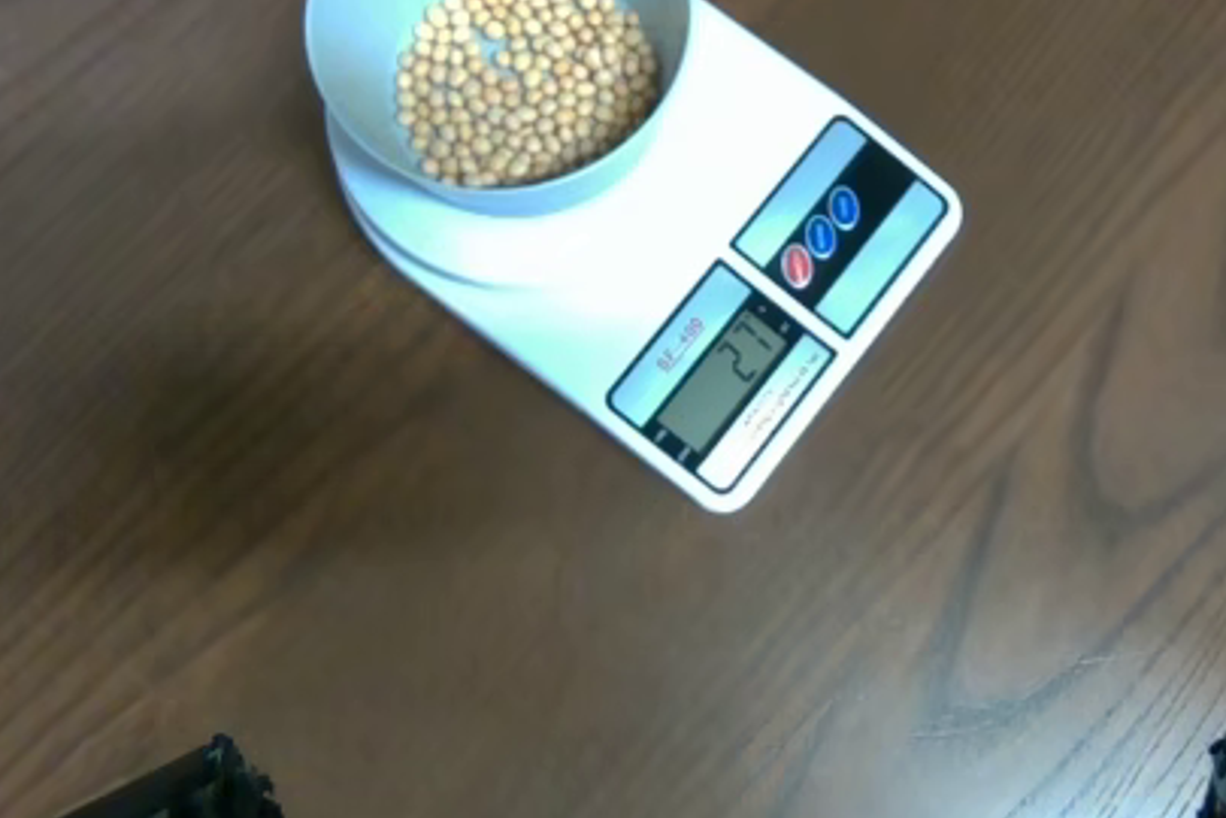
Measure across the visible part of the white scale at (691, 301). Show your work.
Physical span ≈ 15.2 cm
Opposite edges: (510, 353), (754, 37)
Apparent span = sqrt((754 - 510)^2 + (353 - 37)^2) = 399 px
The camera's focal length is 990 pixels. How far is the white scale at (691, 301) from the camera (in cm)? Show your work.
Depth = focal length * physical span / apparent span = 990 * 15.2 / 399 = 37.7 cm
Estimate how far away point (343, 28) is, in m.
0.313
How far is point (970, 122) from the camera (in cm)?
39.6
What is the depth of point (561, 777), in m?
0.346
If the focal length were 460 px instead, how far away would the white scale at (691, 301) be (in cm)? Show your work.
Depth = focal length * physical span / apparent span = 460 * 15.2 / 399 = 17.5 cm
